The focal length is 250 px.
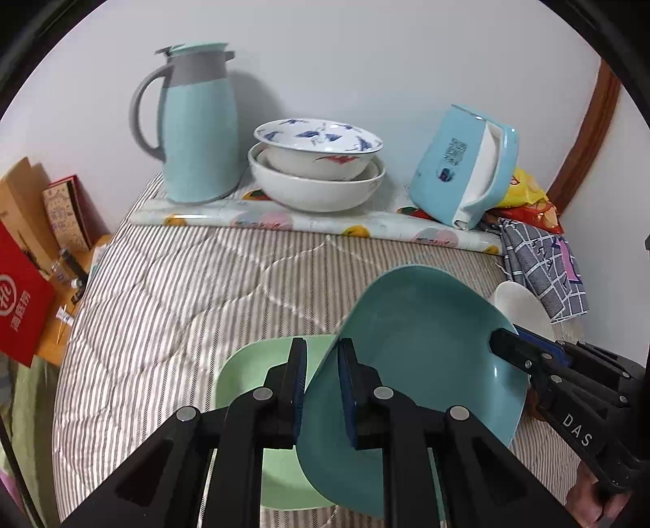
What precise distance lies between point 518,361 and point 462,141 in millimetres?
324

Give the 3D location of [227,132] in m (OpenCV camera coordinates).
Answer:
(-0.131, -0.210, 0.286)

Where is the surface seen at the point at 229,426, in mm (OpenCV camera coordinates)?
(-27, 42, 61)

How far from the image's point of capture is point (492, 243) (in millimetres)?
348

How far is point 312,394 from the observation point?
0.112 metres

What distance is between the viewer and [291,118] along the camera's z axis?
1.200ft

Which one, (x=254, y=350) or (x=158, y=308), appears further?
(x=158, y=308)

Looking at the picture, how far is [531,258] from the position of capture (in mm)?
293

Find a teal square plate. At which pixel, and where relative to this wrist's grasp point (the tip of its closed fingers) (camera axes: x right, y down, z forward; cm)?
(419, 366), offset (6.0, 1.6, 0.9)

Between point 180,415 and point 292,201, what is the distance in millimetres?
273

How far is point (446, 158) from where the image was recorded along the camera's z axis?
1.032ft

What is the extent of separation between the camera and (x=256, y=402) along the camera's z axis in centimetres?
7.3

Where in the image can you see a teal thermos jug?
(195, 122)

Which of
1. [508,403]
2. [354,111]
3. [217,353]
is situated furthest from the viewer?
[354,111]

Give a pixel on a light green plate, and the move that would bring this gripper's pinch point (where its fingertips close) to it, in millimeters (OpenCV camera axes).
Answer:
[252,374], offset (-50, 32, 38)

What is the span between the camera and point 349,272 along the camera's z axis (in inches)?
11.80

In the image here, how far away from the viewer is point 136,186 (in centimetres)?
42.1

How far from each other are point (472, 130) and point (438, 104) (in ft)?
0.423

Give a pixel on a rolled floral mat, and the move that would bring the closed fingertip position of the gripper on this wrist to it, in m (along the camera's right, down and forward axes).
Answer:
(309, 219), offset (-0.015, -0.115, 0.183)

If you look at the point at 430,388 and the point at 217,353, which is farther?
the point at 217,353

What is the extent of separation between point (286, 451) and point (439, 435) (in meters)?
0.156
